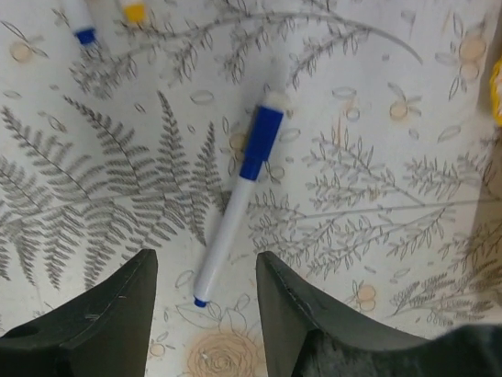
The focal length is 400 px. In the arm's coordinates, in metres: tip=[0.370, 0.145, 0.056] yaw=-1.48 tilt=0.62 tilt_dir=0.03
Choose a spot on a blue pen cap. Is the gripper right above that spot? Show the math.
Blue pen cap: at (268, 119)
Spot straight below the gripper: (203, 221)
Error right in the image ≈ 0.030 m
Error up in the image ≈ 0.050 m
Image right, in the arm's axes = (cos(yaw), sin(yaw)) = (cos(-1.48), sin(-1.48)) = (0.091, -0.996)
Image up, in the arm's axes = (-sin(yaw), cos(yaw)) = (0.996, 0.091)
Move = error right · image right + error up · image up = 0.030 · (0.091, -0.996) + 0.050 · (0.996, 0.091) = (0.053, -0.025) m
Target = tip + move = (0.370, 0.145) + (0.053, -0.025) = (0.423, 0.120) m
Length of the move = √(0.053² + (-0.025)²) = 0.059 m
Lined up (within 0.02 m)? 0.059 ≥ 0.02, so no
